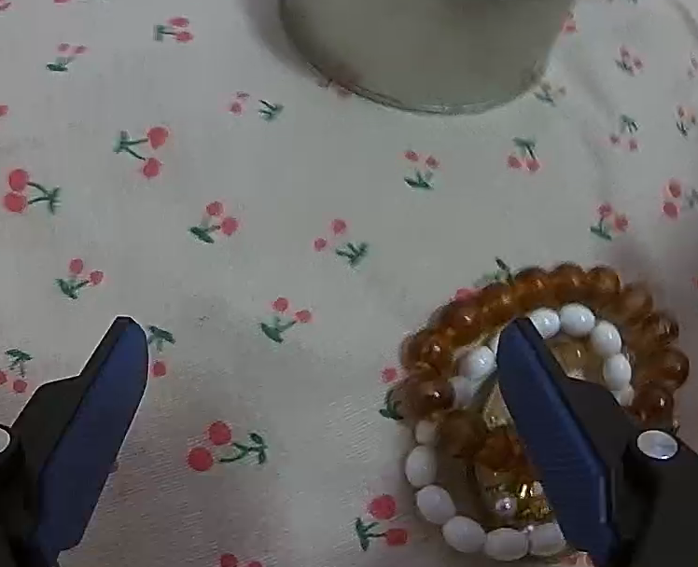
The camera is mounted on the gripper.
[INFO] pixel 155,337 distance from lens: 0.136 m.
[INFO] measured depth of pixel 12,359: 0.128 m.
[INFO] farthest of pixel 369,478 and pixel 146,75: Pixel 146,75.
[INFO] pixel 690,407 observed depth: 0.144 m.
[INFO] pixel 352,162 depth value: 0.155 m.
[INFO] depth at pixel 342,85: 0.163 m.
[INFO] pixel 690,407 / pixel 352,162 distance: 0.122 m.
